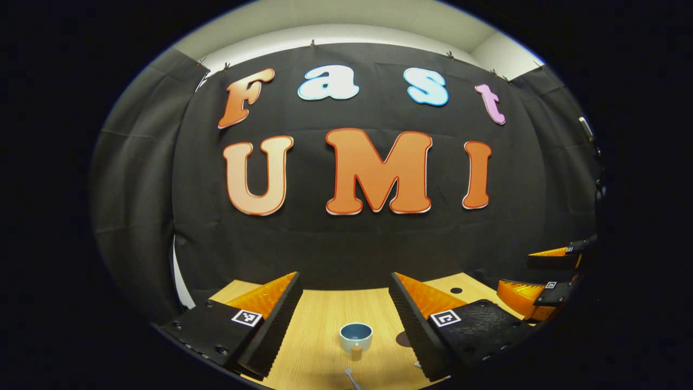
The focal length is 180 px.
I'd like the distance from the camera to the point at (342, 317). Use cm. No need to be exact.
33
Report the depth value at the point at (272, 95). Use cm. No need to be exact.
38
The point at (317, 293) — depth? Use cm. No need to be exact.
44
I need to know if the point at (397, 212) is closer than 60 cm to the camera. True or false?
true
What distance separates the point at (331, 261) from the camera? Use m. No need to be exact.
0.42
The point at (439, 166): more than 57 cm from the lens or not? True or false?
false
